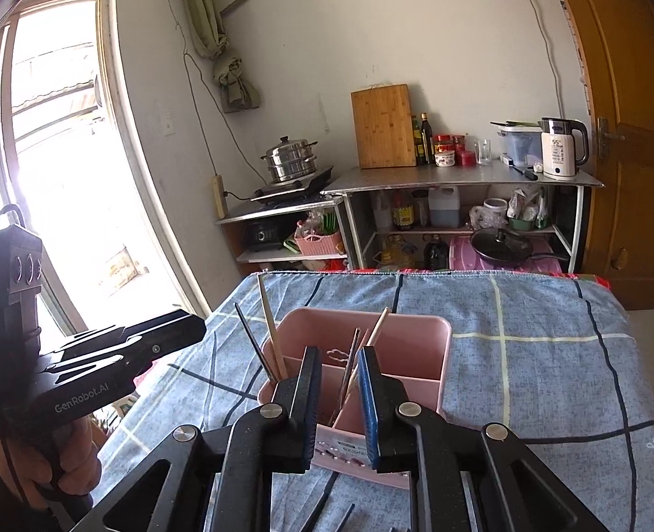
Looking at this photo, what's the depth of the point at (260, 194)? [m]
1.323
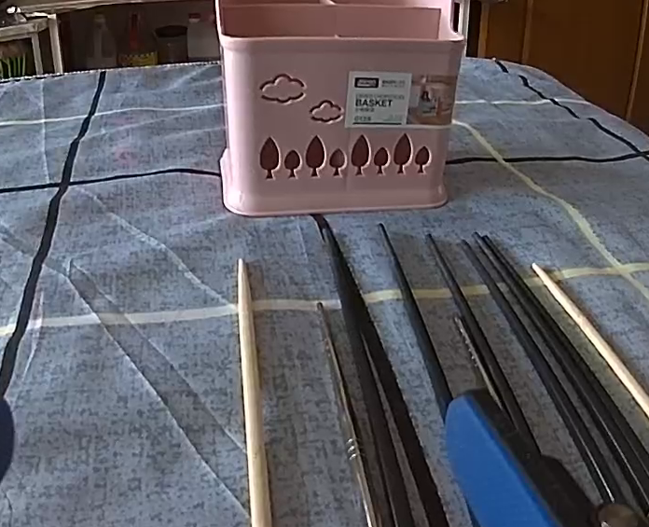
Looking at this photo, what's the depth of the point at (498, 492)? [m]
0.088
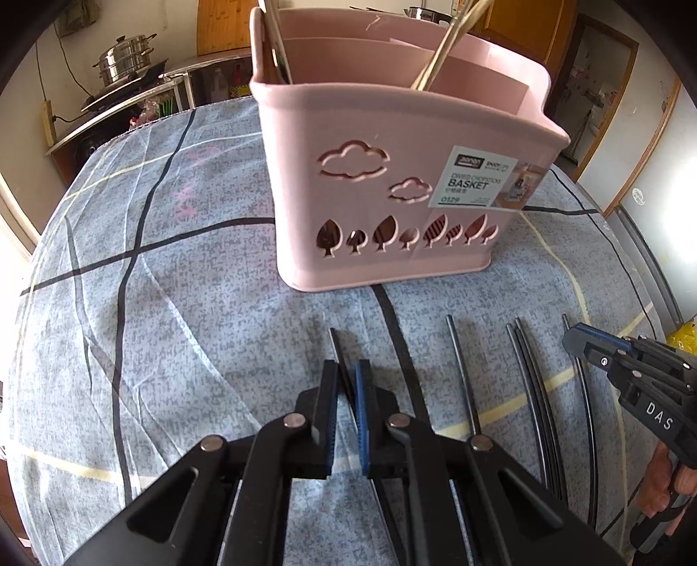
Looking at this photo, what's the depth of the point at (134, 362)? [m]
0.114
